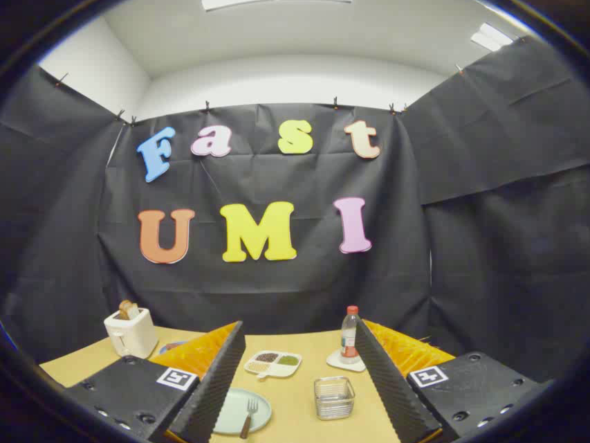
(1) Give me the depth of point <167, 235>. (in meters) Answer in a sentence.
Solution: Along the camera's viewing axis, point <167, 235> is 0.963 meters out.
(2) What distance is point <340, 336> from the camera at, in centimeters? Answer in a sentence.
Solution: The range from the camera to point <340, 336> is 76.7 centimeters.
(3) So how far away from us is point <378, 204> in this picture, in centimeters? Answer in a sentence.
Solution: In camera coordinates, point <378, 204> has a depth of 109.4 centimeters.
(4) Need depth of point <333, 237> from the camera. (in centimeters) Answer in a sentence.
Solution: The estimated depth of point <333, 237> from the camera is 106.6 centimeters.
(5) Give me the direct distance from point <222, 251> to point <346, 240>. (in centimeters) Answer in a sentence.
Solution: Measured point to point, point <222, 251> and point <346, 240> are 59.8 centimeters apart.
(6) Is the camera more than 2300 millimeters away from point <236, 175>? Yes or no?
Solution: No
